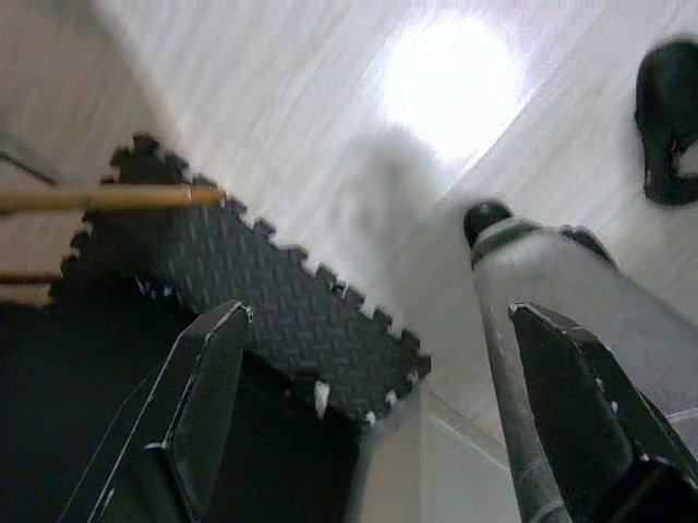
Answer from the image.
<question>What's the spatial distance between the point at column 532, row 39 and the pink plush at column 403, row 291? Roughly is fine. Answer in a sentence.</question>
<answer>I can't see the pink plush here.</answer>
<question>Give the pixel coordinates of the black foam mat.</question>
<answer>column 274, row 304</answer>
